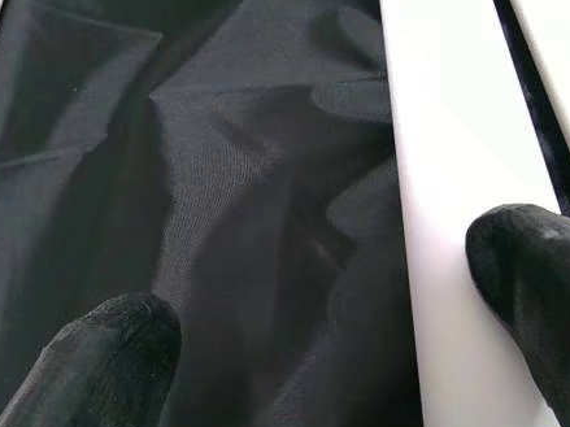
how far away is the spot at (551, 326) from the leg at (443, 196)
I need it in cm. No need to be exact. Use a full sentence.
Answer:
From the leg at (443, 196) to the spot at (551, 326) it is 4 cm.
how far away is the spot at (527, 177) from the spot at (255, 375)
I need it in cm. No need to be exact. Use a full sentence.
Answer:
From the spot at (255, 375) to the spot at (527, 177) it is 7 cm.
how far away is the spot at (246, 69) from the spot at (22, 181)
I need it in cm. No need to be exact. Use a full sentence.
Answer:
From the spot at (22, 181) to the spot at (246, 69) it is 9 cm.
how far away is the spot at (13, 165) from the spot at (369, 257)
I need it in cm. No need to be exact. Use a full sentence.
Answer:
From the spot at (369, 257) to the spot at (13, 165) it is 14 cm.
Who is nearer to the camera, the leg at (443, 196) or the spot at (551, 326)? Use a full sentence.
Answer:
Between the leg at (443, 196) and the spot at (551, 326), the one closer to the camera is the spot at (551, 326).
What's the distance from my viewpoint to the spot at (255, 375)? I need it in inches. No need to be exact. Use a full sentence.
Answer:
The depth of the spot at (255, 375) is 5 in.
